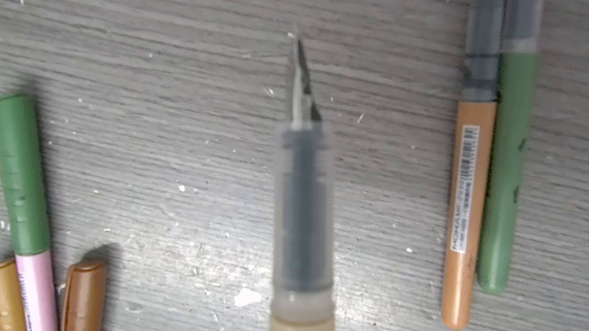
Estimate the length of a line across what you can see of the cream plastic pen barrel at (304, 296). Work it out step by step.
Physical span ≈ 1.1 cm
Edges: (273, 296), (332, 297)
Apparent span = √((332 - 273)² + (297 - 296)²) = 59 px
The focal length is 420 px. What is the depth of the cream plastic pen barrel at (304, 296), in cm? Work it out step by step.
Distance from the camera = focal length · physical span / apparent span = 420 · 1.1 / 59 = 7.8 cm
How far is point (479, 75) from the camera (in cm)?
13.4
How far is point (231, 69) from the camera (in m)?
0.152
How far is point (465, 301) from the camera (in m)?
0.153
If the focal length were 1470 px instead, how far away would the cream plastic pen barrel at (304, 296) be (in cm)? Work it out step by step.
Distance from the camera = focal length · physical span / apparent span = 1470 · 1.1 / 59 = 27.4 cm
